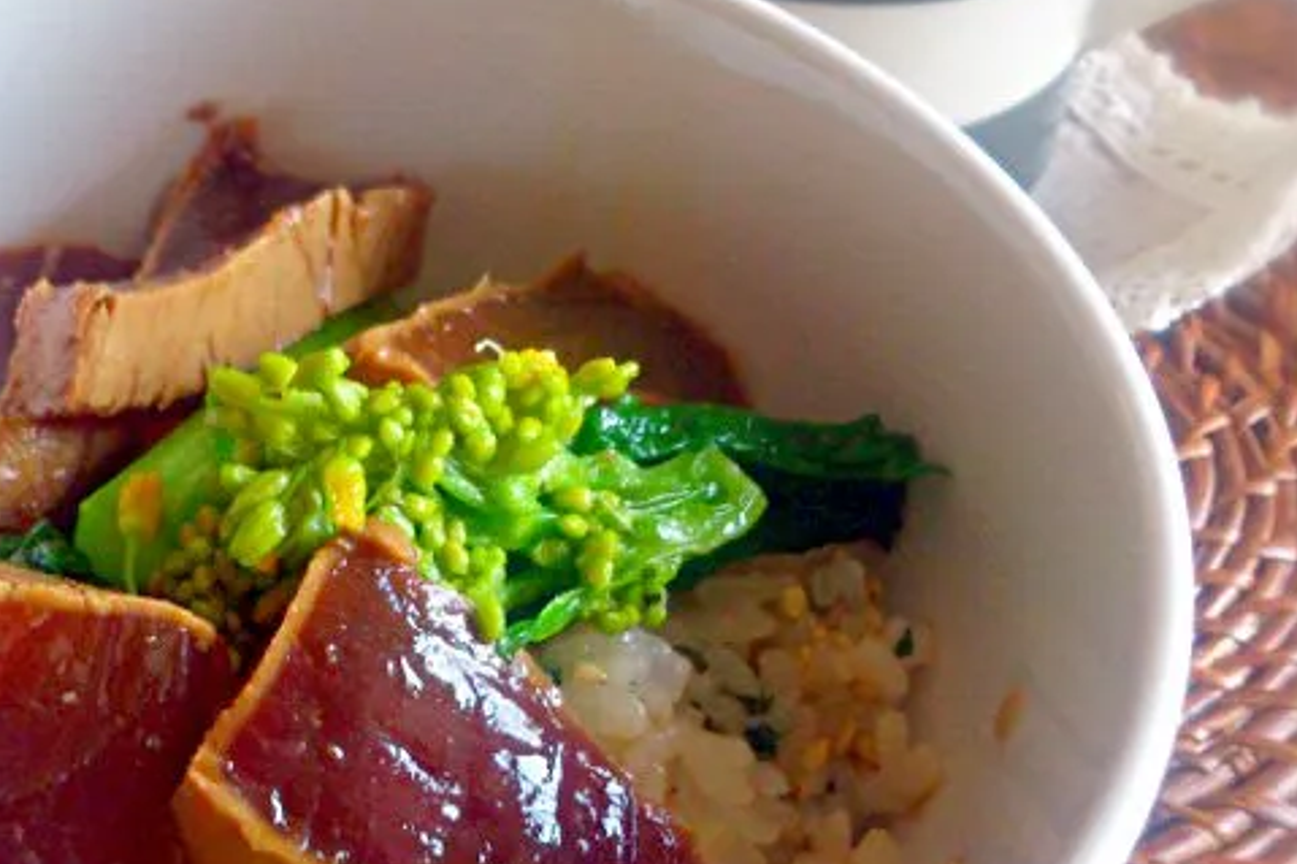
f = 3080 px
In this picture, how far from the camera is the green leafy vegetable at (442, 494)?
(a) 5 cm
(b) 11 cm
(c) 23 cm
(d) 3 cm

c

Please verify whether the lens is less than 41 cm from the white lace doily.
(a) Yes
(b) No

a

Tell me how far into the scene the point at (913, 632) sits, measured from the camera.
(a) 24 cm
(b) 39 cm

a

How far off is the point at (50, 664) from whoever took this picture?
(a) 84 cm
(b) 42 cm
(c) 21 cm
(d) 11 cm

c

